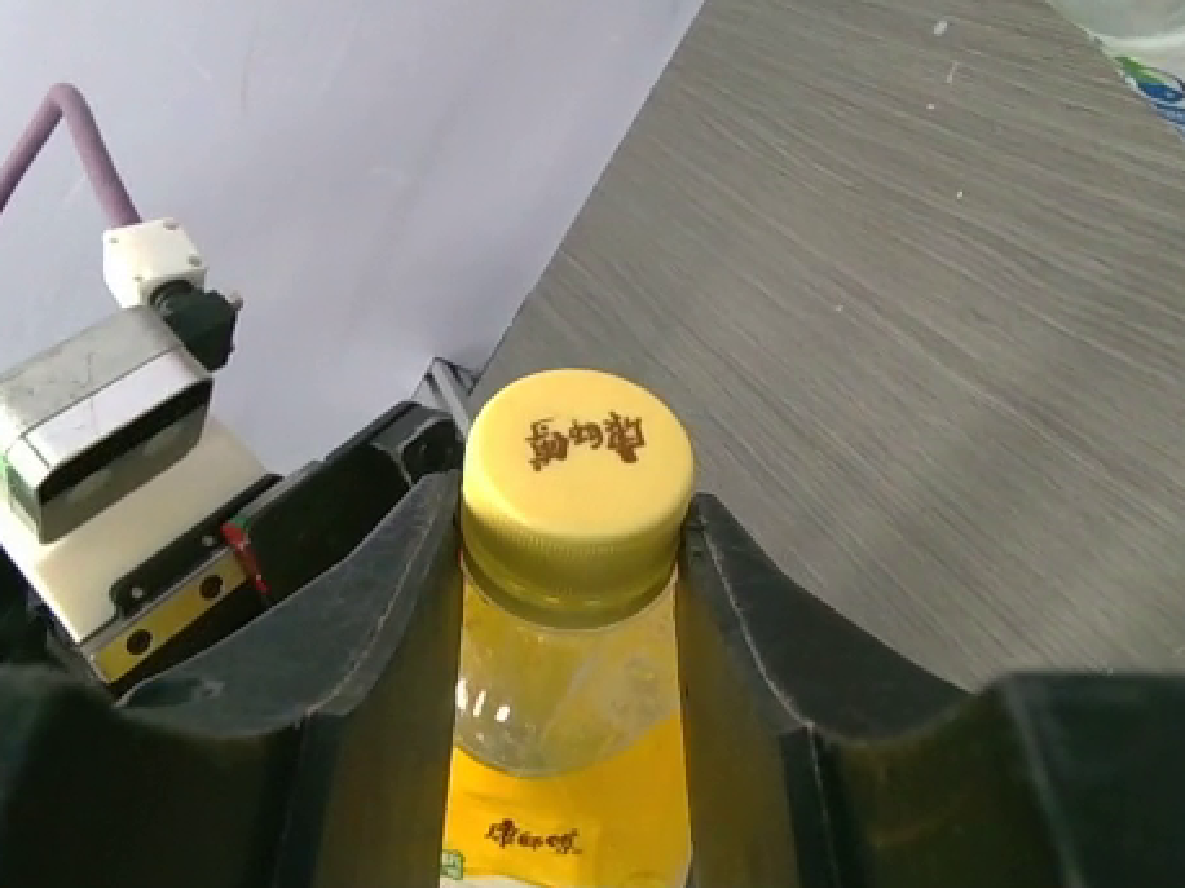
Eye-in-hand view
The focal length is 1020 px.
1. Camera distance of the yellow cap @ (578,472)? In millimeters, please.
126
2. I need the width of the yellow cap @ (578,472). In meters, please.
0.03
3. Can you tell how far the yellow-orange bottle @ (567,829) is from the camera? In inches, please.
6
